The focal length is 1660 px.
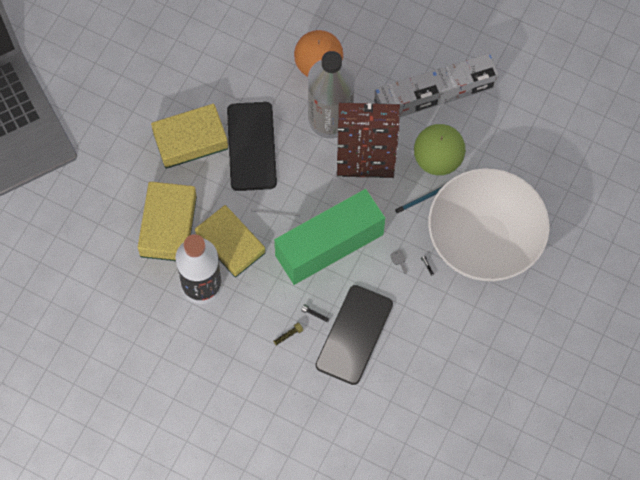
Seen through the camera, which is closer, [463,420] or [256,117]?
[463,420]

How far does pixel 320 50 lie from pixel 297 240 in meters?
0.32

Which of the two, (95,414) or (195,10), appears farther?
(195,10)

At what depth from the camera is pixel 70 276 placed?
8.169ft

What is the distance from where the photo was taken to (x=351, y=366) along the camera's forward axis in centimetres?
243.1

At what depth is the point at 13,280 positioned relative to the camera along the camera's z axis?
2487 mm

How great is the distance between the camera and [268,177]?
2.54 m

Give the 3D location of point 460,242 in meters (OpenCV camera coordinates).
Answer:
(0.212, 0.004, 2.507)

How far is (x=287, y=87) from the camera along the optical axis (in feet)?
8.55

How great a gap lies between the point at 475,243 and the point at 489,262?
37 mm

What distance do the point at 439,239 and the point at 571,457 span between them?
37.5cm

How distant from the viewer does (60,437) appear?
239.9 centimetres

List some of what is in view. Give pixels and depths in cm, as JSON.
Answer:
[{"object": "phone", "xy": [251, 146], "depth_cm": 256.0}, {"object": "sponge", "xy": [189, 136], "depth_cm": 253.5}]

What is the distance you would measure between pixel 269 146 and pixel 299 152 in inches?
1.86

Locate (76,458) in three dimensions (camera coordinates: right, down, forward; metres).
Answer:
(-0.350, 0.314, 2.388)

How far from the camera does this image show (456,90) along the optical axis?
101.03 inches

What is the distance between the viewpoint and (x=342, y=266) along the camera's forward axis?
2497mm
